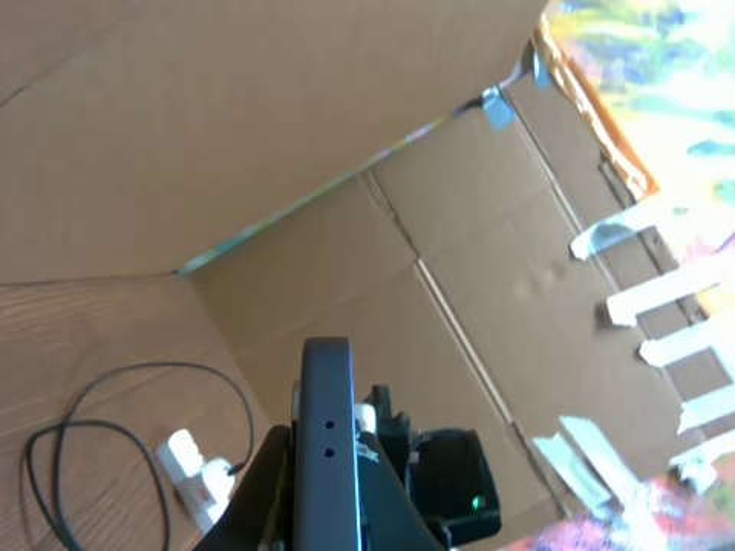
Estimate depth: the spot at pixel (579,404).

Its depth is about 99.1 cm.

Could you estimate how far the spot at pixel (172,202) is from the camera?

Around 59.9 cm.

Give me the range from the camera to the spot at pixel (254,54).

About 39.6 cm from the camera.

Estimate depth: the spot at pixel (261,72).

It's roughly 42.6 cm from the lens.

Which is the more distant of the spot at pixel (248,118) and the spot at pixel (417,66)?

The spot at pixel (417,66) lies farther out.

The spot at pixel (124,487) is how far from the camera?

Roughly 55.1 cm from the viewpoint.

